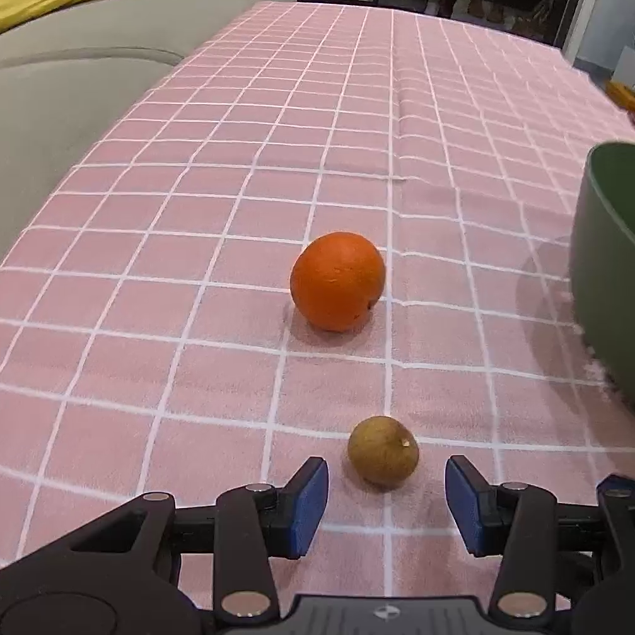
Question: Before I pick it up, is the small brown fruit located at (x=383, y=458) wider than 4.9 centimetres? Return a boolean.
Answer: false

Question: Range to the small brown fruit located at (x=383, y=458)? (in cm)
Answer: 15.9 centimetres

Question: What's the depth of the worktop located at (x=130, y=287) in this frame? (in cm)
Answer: 21.2 centimetres

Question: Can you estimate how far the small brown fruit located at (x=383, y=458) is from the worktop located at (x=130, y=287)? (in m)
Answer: 0.156 metres

